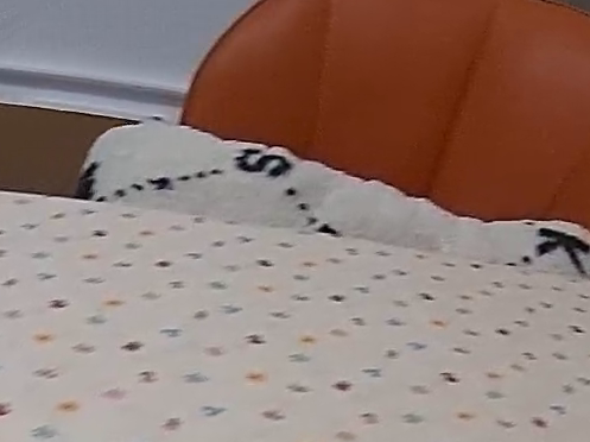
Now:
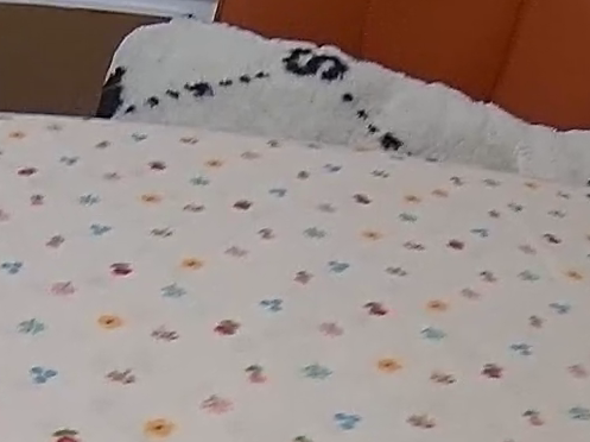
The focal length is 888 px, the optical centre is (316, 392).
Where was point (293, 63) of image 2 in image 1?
[244, 161]
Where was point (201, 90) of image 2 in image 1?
[162, 185]
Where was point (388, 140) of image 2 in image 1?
[325, 229]
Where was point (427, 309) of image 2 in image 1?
[300, 342]
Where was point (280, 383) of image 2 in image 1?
[167, 385]
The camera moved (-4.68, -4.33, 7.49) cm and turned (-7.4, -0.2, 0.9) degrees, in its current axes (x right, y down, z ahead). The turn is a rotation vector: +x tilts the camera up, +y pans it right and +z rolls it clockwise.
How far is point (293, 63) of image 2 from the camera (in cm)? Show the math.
Same point in image 1: (244, 161)
Lens distortion: too large to triangulate
Depth by eye: about 65.5 cm
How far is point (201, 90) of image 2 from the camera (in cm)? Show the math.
Same point in image 1: (162, 185)
Lens distortion: too large to triangulate
Depth by eye: about 64.4 cm
